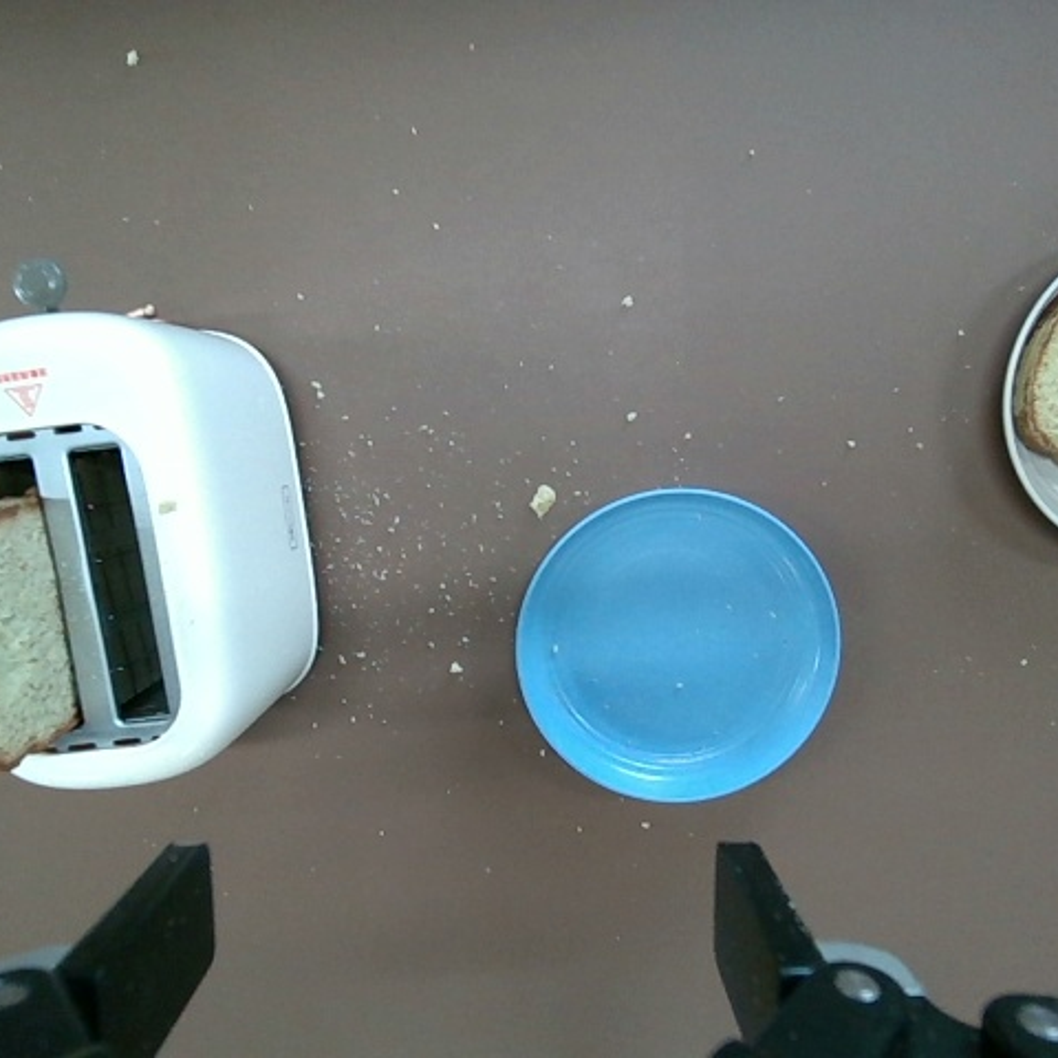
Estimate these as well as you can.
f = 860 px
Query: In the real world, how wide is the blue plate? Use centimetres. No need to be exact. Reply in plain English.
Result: That'd be about 20 centimeters.
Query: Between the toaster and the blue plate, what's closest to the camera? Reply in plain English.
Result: It looks like the toaster is nearer.
